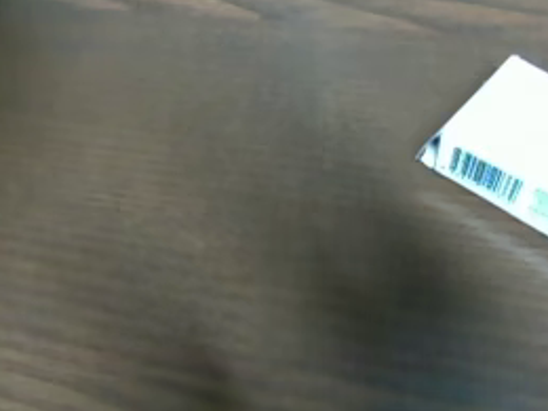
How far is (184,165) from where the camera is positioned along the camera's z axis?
0.261 metres

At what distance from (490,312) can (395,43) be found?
0.406ft

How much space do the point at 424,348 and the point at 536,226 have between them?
0.059 meters

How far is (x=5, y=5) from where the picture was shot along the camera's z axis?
0.310m

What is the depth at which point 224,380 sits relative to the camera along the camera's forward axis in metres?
0.217

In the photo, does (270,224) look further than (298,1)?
No

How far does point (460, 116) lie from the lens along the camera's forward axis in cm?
24.0

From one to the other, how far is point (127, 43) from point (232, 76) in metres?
0.051

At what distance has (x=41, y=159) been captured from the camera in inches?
10.38

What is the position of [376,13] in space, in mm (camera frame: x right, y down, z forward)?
(45, -84, 300)

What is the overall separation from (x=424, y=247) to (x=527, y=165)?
4.4cm

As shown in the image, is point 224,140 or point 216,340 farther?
point 224,140

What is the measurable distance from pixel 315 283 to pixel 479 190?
0.067m

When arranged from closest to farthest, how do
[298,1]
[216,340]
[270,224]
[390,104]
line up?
1. [216,340]
2. [270,224]
3. [390,104]
4. [298,1]

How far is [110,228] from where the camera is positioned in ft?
0.810

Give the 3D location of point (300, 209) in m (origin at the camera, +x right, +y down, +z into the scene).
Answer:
(0.009, 0.001, 0.249)

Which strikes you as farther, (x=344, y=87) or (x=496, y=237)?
(x=344, y=87)

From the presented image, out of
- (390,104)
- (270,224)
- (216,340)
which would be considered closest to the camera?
(216,340)

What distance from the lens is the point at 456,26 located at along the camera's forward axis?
11.60 inches

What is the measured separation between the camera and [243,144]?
0.265 m

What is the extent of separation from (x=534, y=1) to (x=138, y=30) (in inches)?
6.90

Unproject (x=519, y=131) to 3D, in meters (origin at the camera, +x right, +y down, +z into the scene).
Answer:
(0.084, -0.025, 0.235)

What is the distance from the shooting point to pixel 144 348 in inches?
8.80
